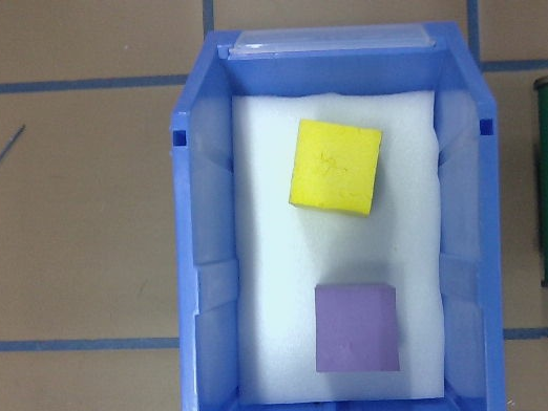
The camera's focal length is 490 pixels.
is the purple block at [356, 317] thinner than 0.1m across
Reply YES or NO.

YES.

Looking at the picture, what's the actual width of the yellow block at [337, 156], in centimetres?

The true width of the yellow block at [337, 156] is 5.8cm.

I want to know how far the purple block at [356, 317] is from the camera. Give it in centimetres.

From the lens, the purple block at [356, 317] is about 34.4cm away.

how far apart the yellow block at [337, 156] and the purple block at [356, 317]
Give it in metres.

The vector from the yellow block at [337, 156] to the purple block at [356, 317] has a length of 0.115m.

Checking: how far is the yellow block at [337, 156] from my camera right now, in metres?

Seen from the camera, the yellow block at [337, 156] lies at a depth of 0.345m.

